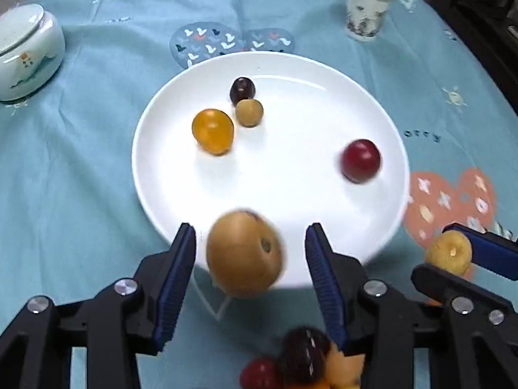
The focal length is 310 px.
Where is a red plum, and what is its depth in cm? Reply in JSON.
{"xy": [359, 161], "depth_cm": 25.9}
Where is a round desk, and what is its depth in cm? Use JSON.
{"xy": [61, 194], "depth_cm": 24.9}
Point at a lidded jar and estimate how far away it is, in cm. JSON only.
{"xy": [19, 61], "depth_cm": 26.8}
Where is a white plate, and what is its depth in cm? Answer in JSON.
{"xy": [289, 194], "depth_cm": 27.0}
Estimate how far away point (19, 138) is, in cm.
27.8
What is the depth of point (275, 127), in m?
0.31
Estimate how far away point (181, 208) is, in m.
0.25
